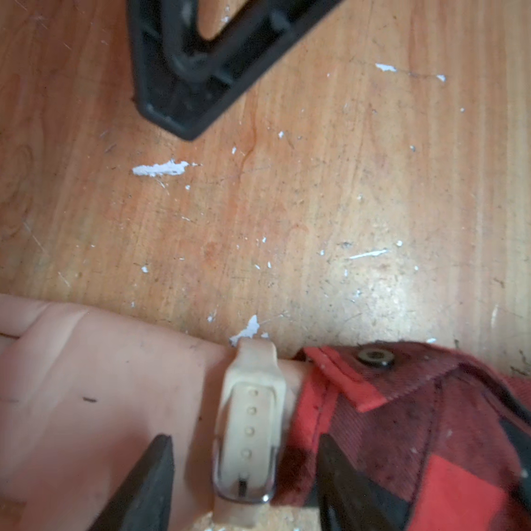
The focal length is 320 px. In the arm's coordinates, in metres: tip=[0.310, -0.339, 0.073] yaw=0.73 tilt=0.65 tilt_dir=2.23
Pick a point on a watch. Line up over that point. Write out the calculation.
Watch: pixel (247, 433)
Going straight down, the gripper lands at: (242, 443)
Offset right in the picture: about 0.001 m
Offset up in the picture: about 0.003 m
Picture right, in the arm's axes = (cos(yaw), sin(yaw)) = (cos(0.73), sin(0.73)) = (0.745, 0.667)
Picture up, in the arm's axes = (-sin(yaw), cos(yaw)) = (-0.667, 0.745)
Move = offset right * picture right + offset up * picture up = 0.001 * (0.745, 0.667) + 0.003 * (-0.667, 0.745) = (-0.001, 0.003) m
Goal = tip + move = (0.310, -0.339) + (-0.001, 0.003) = (0.309, -0.336) m
Length of the move = sqrt((-0.001)^2 + 0.003^2) = 0.003 m
Lined up already (within 0.02 m)? 0.003 < 0.02, so yes
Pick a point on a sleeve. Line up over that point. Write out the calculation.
Sleeve: pixel (469, 462)
Going straight down, the gripper lands at: (242, 443)
Offset right in the picture: about 0.075 m
Offset up in the picture: about -0.006 m
Picture right, in the arm's axes = (cos(yaw), sin(yaw)) = (cos(0.73), sin(0.73)) = (0.745, 0.667)
Picture up, in the arm's axes = (-sin(yaw), cos(yaw)) = (-0.667, 0.745)
Move = offset right * picture right + offset up * picture up = 0.075 * (0.745, 0.667) + (-0.006) * (-0.667, 0.745) = (0.060, 0.046) m
Goal = tip + move = (0.310, -0.339) + (0.060, 0.046) = (0.370, -0.293) m
Length of the move = sqrt(0.060^2 + 0.046^2) = 0.076 m
Lined up already (within 0.02 m)? 0.076 >= 0.02, so no
